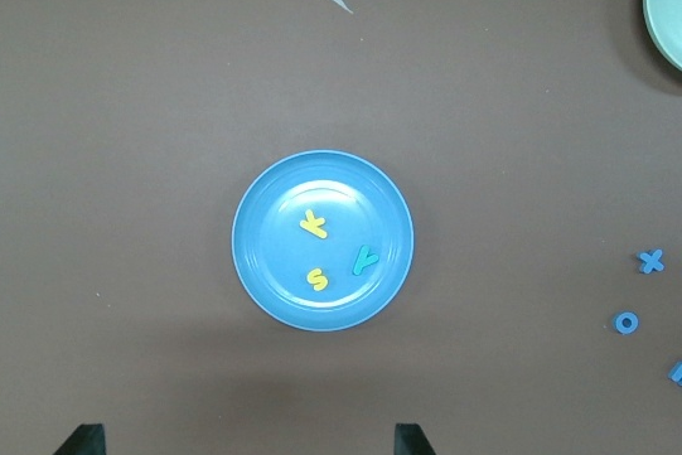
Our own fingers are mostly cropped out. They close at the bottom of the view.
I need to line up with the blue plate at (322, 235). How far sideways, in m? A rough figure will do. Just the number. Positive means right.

0.05

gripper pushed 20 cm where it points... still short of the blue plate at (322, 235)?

Yes

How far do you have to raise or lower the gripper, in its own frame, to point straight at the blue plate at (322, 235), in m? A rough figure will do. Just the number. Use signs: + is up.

0.05

